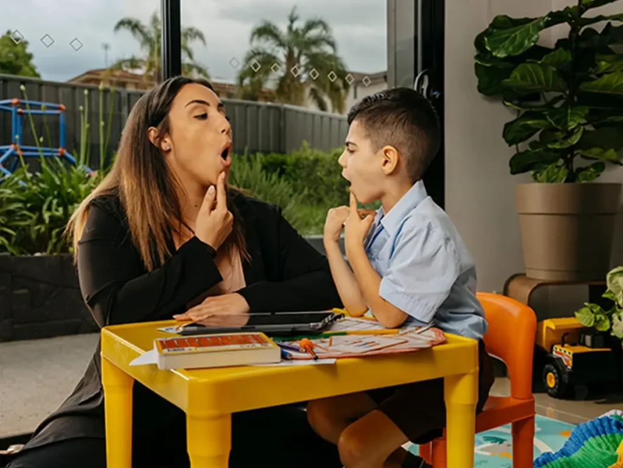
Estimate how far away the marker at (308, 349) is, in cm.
92.0
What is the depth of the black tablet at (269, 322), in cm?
107.1
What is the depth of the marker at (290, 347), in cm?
93.6
